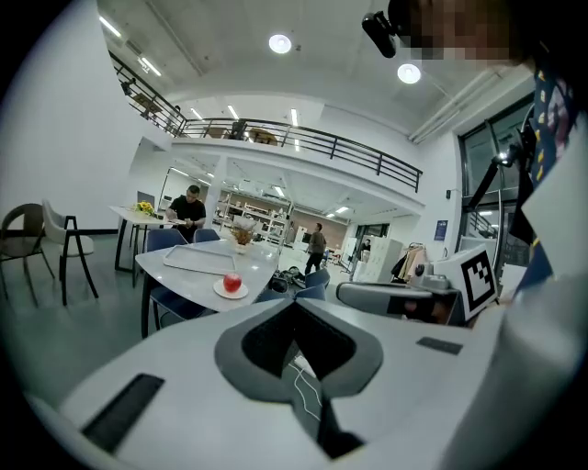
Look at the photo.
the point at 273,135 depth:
3.3 meters
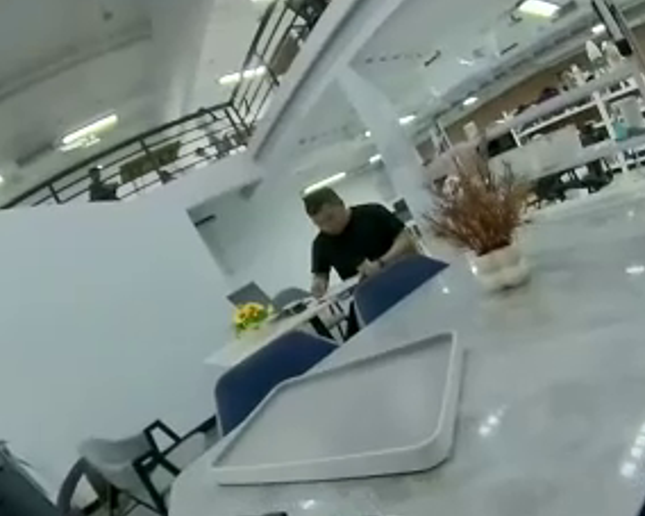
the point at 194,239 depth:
3.3 meters
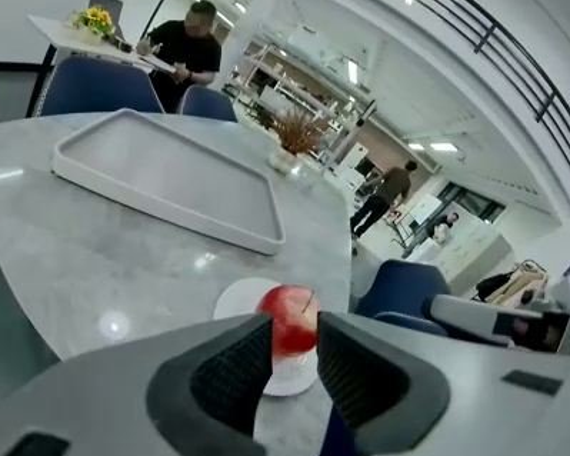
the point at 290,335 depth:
0.2 meters
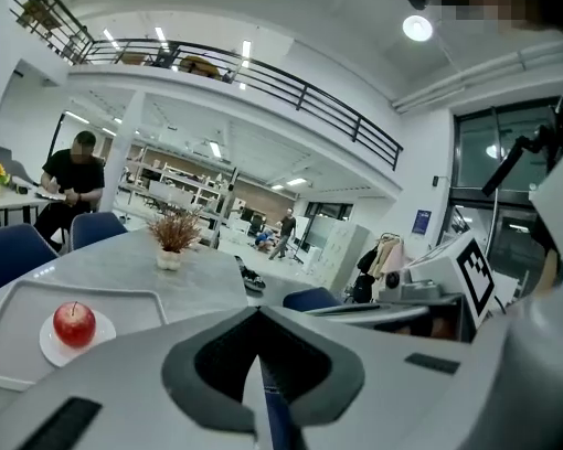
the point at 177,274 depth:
0.6 meters
